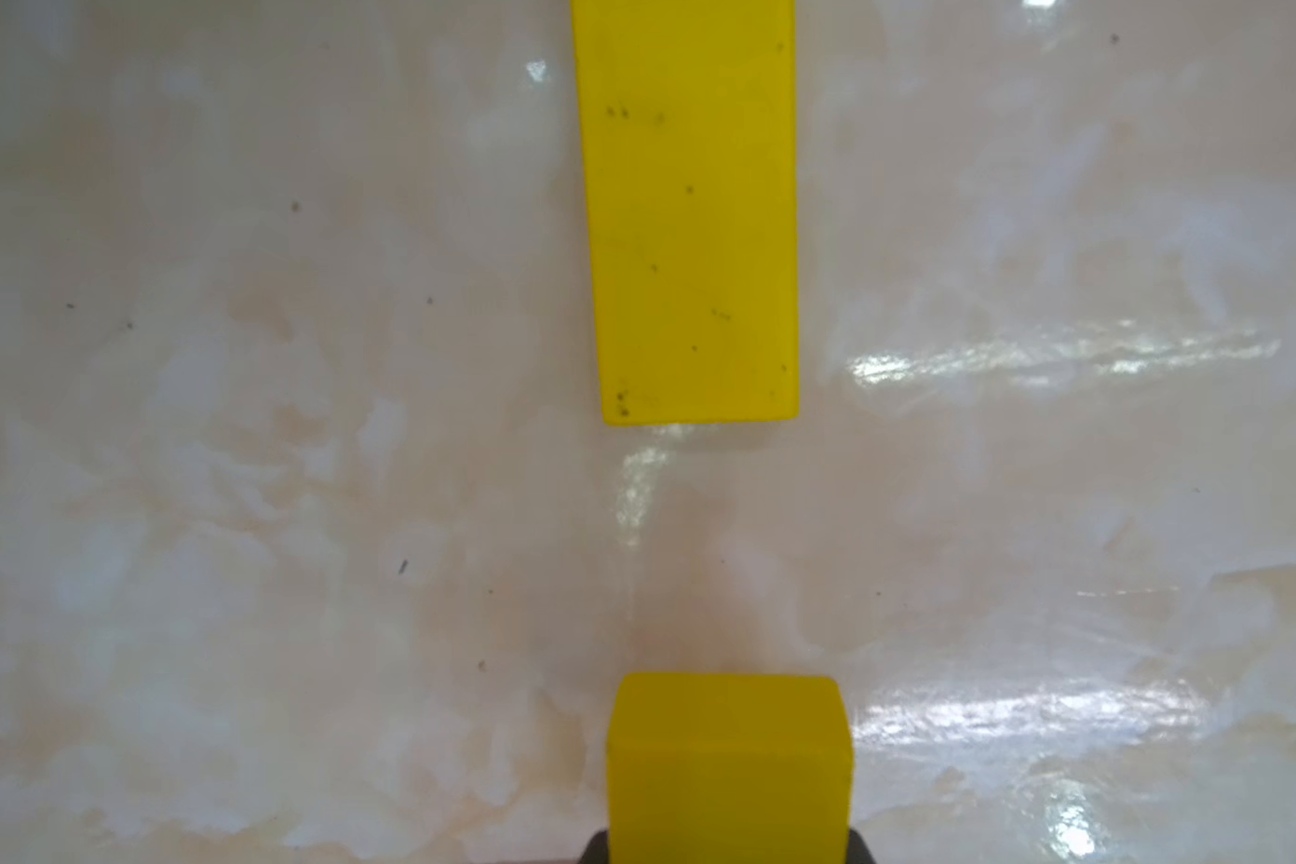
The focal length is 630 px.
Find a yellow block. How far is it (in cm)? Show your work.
Location: (682, 25)
Endpoints: (585, 192), (794, 186)
Size in pixels = sqrt((794 - 585)^2 + (192 - 186)^2) = 209 px
True size: about 2.9 cm
Distance = focal length * true size / size in pixels = 630 * 2.9 / 209 = 8.7 cm
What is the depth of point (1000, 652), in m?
0.117
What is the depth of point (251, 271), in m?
0.111
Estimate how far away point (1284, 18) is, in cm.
9.0
